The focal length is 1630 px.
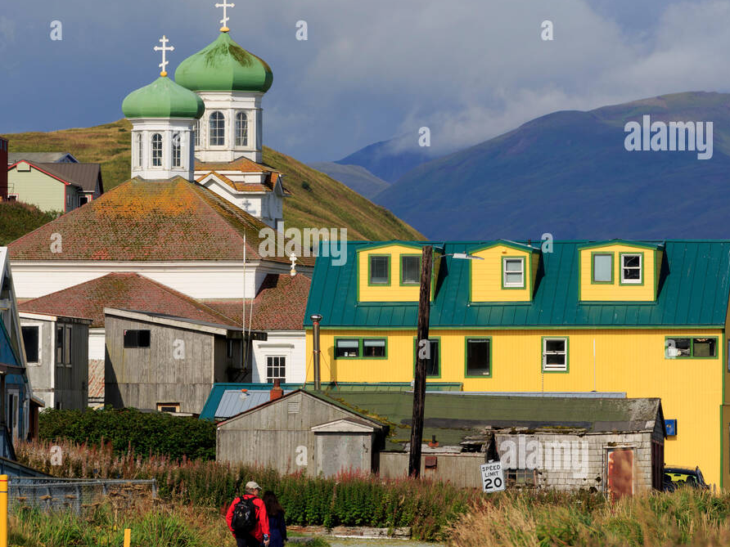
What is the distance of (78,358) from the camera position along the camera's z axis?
5783 cm

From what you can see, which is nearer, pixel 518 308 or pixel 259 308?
pixel 518 308

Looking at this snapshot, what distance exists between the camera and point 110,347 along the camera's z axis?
6309 centimetres

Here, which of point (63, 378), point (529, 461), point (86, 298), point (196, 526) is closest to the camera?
point (196, 526)

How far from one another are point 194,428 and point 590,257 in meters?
17.6

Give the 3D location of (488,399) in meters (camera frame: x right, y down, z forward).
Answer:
(3.96, 4.05, 52.57)

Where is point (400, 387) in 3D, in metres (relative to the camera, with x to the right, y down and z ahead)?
(1.28, 4.14, 58.95)

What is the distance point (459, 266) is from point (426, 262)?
17032mm

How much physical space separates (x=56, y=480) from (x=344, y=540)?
11.4 metres

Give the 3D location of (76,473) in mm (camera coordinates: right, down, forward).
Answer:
(-6710, 4666, 37685)

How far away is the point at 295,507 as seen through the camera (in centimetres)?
3965

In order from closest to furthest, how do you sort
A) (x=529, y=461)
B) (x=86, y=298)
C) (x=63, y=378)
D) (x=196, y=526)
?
(x=196, y=526) < (x=529, y=461) < (x=63, y=378) < (x=86, y=298)

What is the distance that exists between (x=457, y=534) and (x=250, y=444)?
24.3 meters

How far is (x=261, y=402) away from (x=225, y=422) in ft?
27.4

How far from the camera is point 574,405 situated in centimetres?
5174

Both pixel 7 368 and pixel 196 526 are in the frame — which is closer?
pixel 196 526

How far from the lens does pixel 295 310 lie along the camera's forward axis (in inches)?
3068

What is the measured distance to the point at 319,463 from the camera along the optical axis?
45676 mm

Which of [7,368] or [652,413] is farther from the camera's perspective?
[652,413]

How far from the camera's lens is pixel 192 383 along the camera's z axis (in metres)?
62.5

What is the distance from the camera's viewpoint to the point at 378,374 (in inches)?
2398

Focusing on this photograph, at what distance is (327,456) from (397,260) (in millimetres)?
17136

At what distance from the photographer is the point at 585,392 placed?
2281 inches
